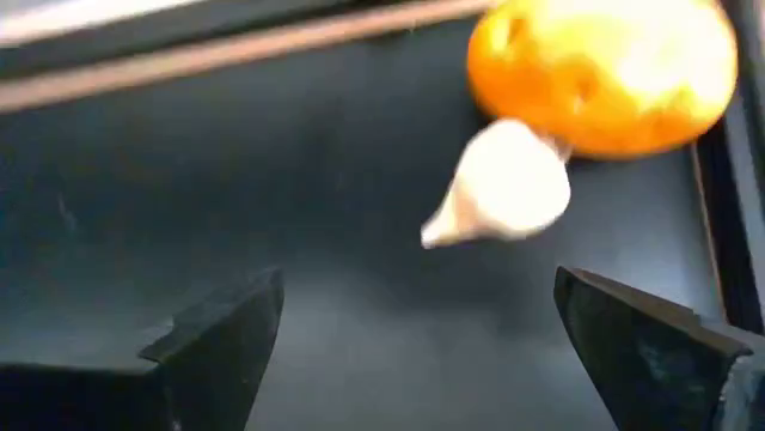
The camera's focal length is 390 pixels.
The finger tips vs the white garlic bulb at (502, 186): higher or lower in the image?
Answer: lower
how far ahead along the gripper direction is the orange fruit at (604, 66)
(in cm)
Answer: 4 centimeters
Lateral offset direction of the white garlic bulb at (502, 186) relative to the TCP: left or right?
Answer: right
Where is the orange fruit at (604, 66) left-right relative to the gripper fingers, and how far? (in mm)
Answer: 63 millimeters right
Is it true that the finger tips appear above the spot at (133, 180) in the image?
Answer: no
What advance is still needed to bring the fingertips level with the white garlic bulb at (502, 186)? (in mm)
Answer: 49 millimeters
